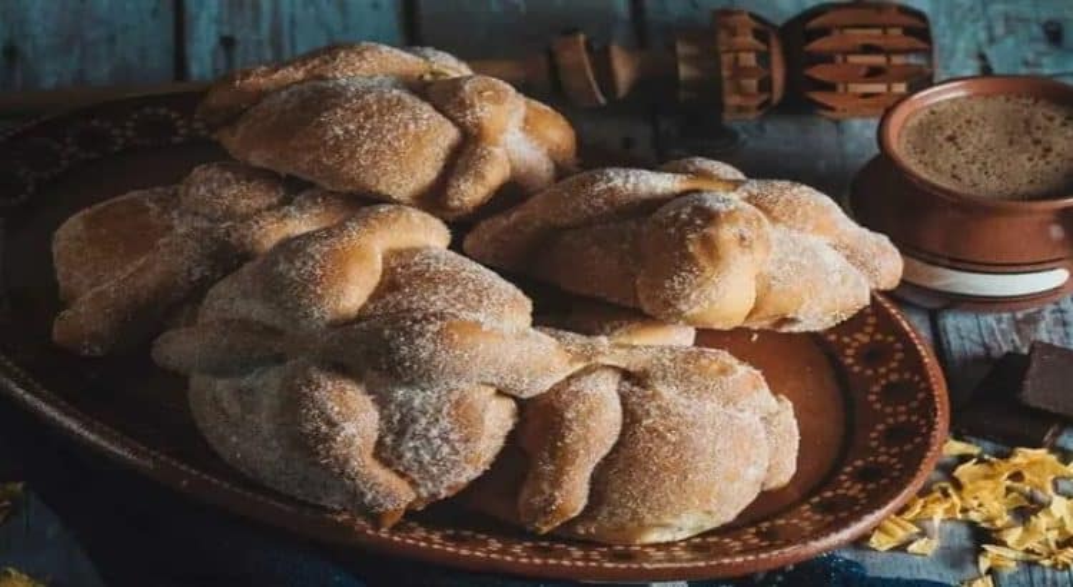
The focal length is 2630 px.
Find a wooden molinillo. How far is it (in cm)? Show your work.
Location: (691, 68)
Edges: (477, 70), (783, 65)
Span in the image = sqrt((783 - 477)^2 + (70 - 65)^2) = 306 px
True span ≈ 10.5 cm
Distance = focal length * true span / span in the image = 2630 * 10.5 / 306 = 90.2 cm
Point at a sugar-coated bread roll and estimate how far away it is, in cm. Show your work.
Location: (696, 248)
Edges: (477, 226), (897, 269)
Span in the image = sqrt((897 - 477)^2 + (269 - 226)^2) = 422 px
True span ≈ 11.5 cm
Distance = focal length * true span / span in the image = 2630 * 11.5 / 422 = 71.7 cm
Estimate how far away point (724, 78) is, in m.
0.90
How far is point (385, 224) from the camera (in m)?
0.70
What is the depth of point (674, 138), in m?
0.91
